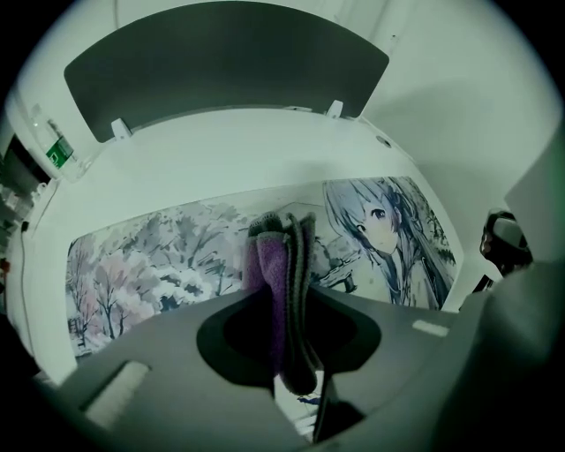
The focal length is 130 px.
<question>Could you tell me how far apart the point at (169, 167) and the folded purple-grey cloth seen at (276, 266) really are?</question>
<answer>About 0.220 m</answer>
<question>What's the distance from my viewpoint to the point at (273, 101)?</question>
<answer>About 0.272 m</answer>
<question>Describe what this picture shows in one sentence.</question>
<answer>A wide-angle wrist-camera view shows a gripper with a folded purple and grey cloth between its jaws above a white desk, which has an anime-style illustrated mat, a dark panel along its far edge and a clear plastic bottle at the left.</answer>
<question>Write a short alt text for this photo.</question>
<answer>Gripper holding a folded purple-grey cloth over a white desk with an anime-style mat.</answer>
<question>How far is the folded purple-grey cloth seen at (276, 266) from me, looking through this camera?</question>
<answer>About 0.091 m</answer>
<question>How far apart, point to point, are the point at (176, 232) and the point at (214, 222)?</question>
<answer>About 0.047 m</answer>
